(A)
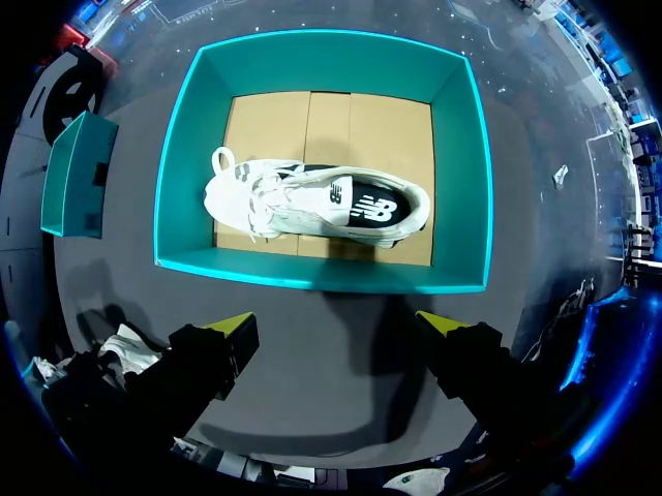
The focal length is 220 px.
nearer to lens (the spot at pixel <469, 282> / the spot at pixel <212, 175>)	spot at pixel <469, 282>
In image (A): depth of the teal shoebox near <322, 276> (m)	0.21
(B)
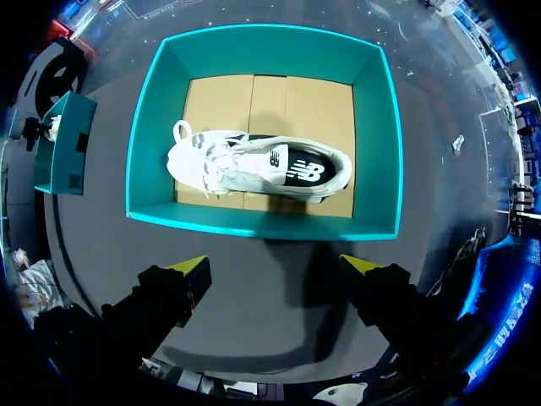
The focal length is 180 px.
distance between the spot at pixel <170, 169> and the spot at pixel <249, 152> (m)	0.15
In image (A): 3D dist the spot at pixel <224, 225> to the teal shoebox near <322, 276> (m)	0.20
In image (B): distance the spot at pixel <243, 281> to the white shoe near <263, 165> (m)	0.24
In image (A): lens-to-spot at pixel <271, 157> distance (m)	0.32
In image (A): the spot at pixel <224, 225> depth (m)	0.32
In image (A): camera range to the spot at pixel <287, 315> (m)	0.33
